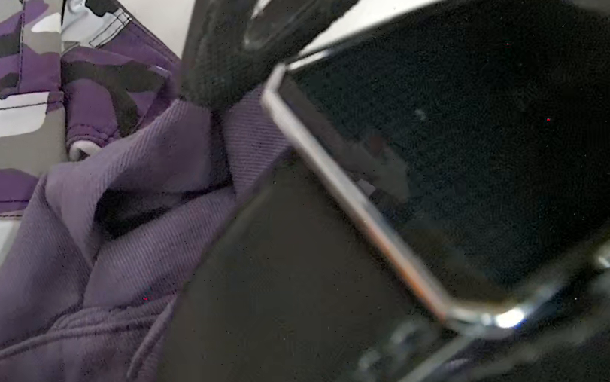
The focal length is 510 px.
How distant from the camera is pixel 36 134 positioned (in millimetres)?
247

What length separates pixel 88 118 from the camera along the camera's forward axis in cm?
24.9

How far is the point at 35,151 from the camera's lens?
9.64 inches

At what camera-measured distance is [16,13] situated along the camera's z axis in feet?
0.901

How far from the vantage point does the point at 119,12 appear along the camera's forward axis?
0.362m

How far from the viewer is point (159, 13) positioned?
1.209ft

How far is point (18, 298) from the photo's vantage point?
0.198 m

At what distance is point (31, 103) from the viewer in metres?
0.250

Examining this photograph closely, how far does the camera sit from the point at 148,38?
354 mm
